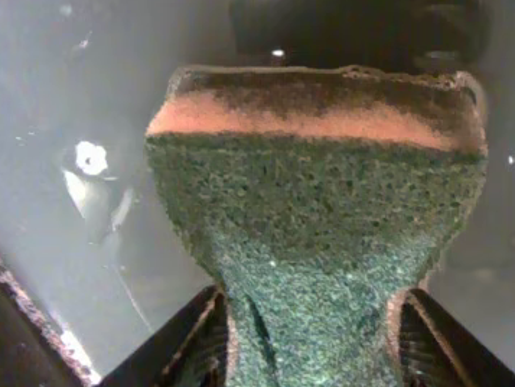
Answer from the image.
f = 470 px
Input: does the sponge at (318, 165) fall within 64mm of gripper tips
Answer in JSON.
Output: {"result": true}
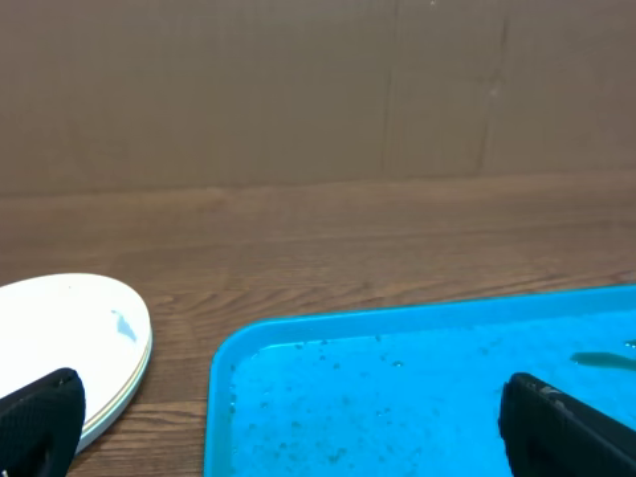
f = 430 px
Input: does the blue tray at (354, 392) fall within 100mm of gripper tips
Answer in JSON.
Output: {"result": false}
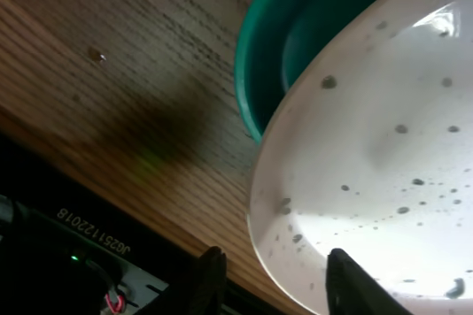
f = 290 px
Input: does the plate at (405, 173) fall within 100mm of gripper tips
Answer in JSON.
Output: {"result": true}
